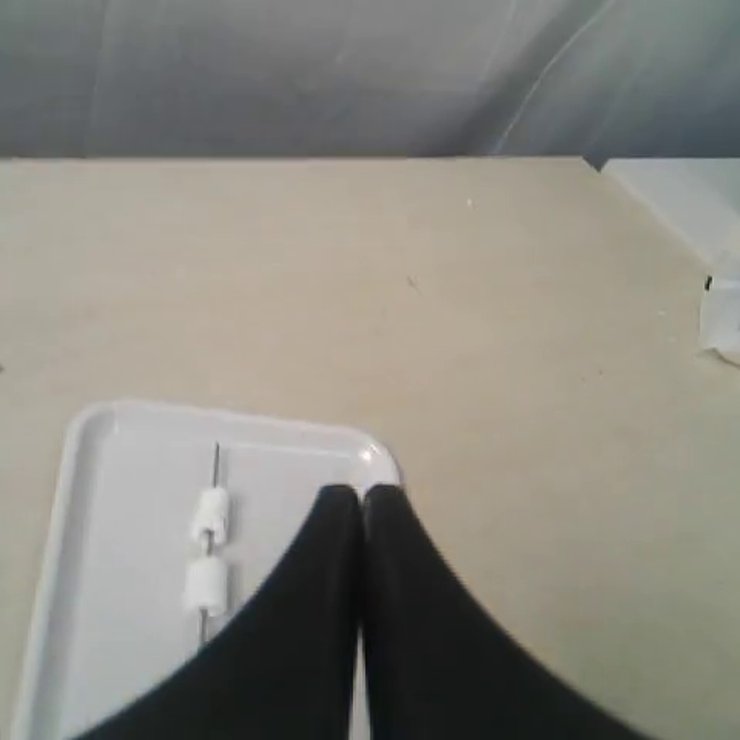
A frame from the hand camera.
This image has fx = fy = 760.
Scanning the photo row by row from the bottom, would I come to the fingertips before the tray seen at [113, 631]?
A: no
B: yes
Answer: A
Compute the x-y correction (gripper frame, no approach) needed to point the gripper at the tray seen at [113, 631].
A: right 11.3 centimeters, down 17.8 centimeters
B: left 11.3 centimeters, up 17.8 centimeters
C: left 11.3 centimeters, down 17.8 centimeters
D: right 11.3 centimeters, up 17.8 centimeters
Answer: C
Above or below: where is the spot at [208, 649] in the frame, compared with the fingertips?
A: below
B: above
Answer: A
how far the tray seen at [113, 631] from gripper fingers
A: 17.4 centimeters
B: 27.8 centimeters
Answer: B
